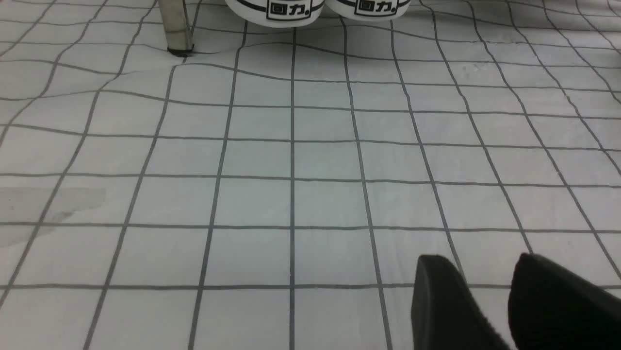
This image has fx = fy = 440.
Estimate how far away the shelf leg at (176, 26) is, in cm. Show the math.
Actual size ≈ 2.1 cm
Edge pixels: (164, 29), (188, 25)
Size in pixels = √((188 − 164)² + (29 − 25)²) = 24 px
Distance = focal length × actual size / size in pixels = 440 × 2.1 / 24 = 38.5 cm
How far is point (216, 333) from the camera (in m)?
0.215
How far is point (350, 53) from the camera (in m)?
0.402
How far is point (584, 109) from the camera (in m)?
0.366
